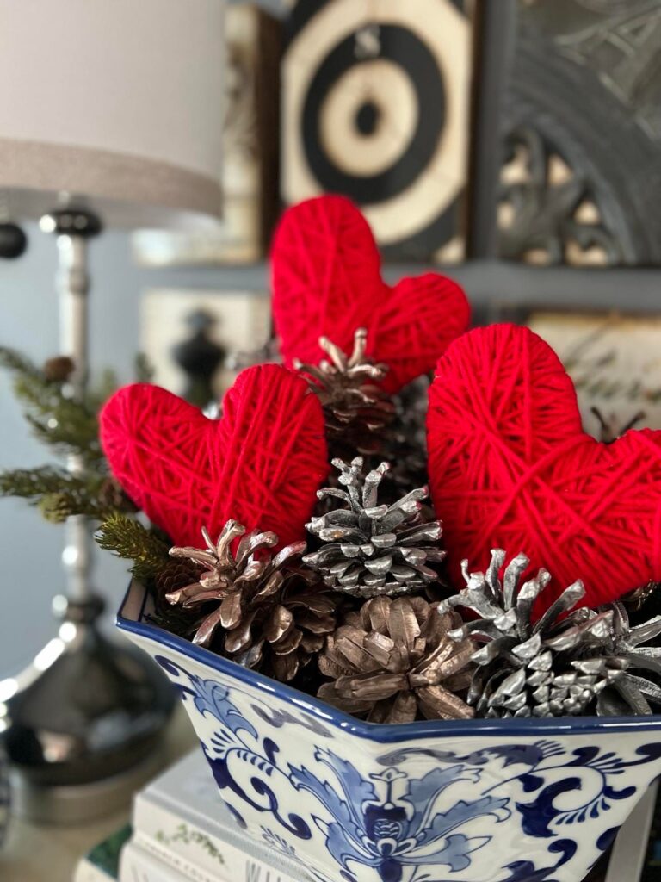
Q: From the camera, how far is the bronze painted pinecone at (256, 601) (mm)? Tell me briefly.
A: Roughly 400 millimeters from the viewpoint.
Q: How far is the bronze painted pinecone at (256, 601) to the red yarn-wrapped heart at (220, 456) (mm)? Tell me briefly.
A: Somewhere around 66 millimeters.
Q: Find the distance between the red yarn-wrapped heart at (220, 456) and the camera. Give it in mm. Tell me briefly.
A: Its depth is about 422 millimeters.
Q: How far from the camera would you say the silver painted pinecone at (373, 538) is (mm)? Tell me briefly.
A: That's 399 millimeters.
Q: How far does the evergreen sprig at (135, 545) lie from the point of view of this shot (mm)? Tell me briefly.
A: Estimated at 419 millimeters.
